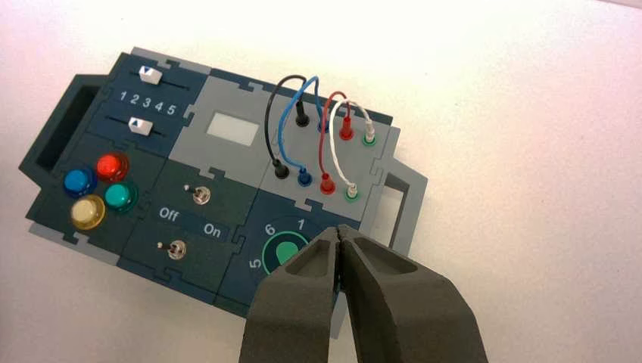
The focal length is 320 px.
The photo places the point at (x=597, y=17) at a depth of 16.8 inches.
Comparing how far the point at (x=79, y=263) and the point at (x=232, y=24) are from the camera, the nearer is the point at (x=79, y=263).
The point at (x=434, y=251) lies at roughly 14.1 inches from the camera.
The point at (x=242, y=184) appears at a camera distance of 12.0 inches.
